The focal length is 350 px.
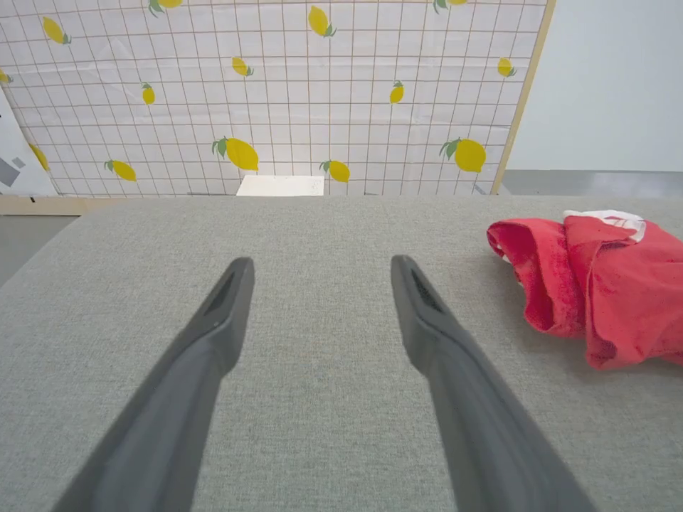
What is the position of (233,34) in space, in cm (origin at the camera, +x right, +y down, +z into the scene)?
(-23.2, -48.0, 70.7)

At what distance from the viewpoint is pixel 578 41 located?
91.3cm

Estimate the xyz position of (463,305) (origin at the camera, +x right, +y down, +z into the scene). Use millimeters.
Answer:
(95, 38, 282)

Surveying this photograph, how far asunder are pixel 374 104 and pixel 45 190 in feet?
3.232

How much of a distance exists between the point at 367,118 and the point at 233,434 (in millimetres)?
785

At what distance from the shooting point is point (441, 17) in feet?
2.336

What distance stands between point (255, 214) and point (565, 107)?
1.043m

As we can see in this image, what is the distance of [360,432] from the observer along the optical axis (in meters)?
0.207

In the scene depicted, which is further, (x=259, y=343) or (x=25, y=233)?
(x=25, y=233)

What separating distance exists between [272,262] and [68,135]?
2.939 ft

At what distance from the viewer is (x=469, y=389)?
2.79 inches

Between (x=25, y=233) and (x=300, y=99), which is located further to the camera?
(x=25, y=233)

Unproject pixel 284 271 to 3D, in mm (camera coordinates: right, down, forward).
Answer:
(-51, 13, 308)

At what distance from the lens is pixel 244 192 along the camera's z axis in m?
0.863

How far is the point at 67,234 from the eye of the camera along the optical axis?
38.0cm

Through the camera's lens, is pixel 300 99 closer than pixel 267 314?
No

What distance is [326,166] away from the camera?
3.006 ft

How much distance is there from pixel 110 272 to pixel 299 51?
646mm

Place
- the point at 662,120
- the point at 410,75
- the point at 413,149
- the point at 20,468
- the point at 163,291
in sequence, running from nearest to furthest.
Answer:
1. the point at 20,468
2. the point at 163,291
3. the point at 410,75
4. the point at 413,149
5. the point at 662,120

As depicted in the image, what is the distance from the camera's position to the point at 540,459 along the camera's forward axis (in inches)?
2.29

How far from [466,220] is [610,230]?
0.472 ft

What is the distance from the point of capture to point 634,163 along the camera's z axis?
3.765ft

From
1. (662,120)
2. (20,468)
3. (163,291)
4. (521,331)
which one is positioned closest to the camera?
(20,468)
